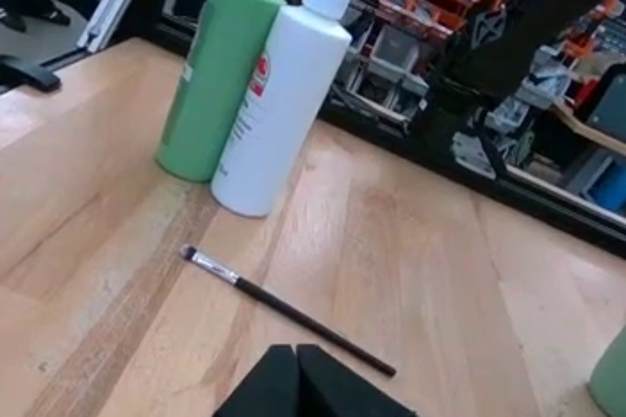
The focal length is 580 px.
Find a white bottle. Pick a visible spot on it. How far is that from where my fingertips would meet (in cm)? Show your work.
Where the fingertips would meet: at (292, 366), depth ≈ 10.9 cm
White bottle: at (307, 45), depth ≈ 34.2 cm
Ahead = object depth - fingertip depth = 34.2 - 10.9 = 23.3 cm
Right of the fingertips ≈ 3.2 cm
Down from the fingertips ≈ -15.1 cm
Total distance = sqrt(ahead^2 + right^2 + down^2) = sqrt(23.3^2 + 3.2^2 + (-15.1)^2) = 27.9 cm
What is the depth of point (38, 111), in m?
0.424
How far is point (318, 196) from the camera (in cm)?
48.6
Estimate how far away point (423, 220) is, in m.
0.531
